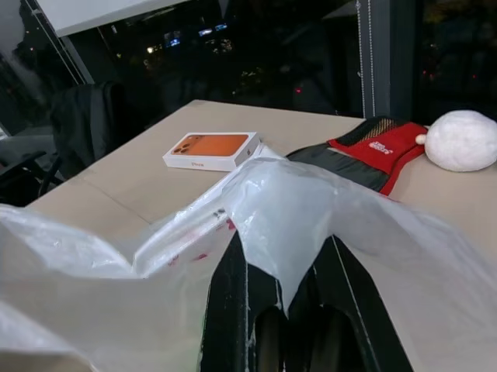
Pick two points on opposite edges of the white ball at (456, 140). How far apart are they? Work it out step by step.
True span ≈ 7.4 cm
Edge pixels: (456, 111), (456, 171)
Apparent span = 171 - 111 = 60 px
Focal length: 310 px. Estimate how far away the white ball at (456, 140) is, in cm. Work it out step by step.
Depth = focal length · true span / apparent span = 310 · 7.4 / 60 = 38.2 cm
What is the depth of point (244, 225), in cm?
7.2
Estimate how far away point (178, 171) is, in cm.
59.5
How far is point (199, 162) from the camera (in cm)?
56.1
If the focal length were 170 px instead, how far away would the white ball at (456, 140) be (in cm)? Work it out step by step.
Depth = focal length · true span / apparent span = 170 · 7.4 / 60 = 21.0 cm
